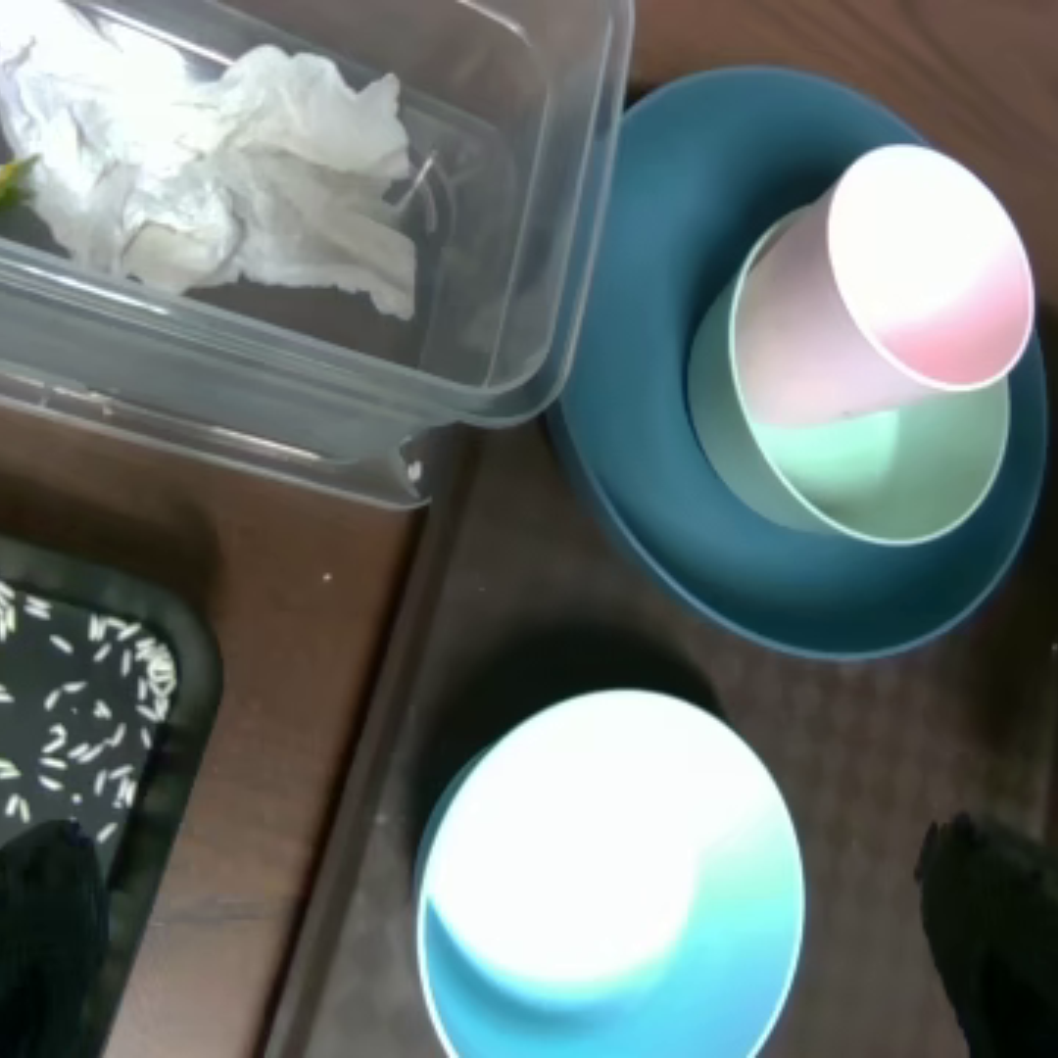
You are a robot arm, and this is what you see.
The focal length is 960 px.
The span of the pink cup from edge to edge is 9.1 cm.
